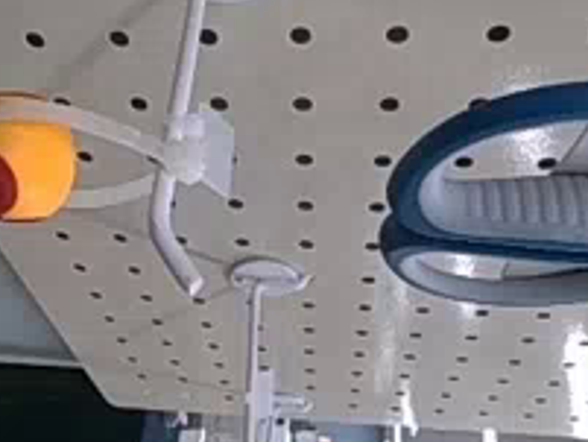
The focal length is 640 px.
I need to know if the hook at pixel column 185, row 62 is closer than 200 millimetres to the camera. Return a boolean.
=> True
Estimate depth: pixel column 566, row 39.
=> The depth is 19.0 centimetres.
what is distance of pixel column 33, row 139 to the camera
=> I'd say 11.9 centimetres.
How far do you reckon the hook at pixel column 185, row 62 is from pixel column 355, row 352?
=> Around 26.9 centimetres.
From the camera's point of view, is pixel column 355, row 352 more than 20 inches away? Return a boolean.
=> False
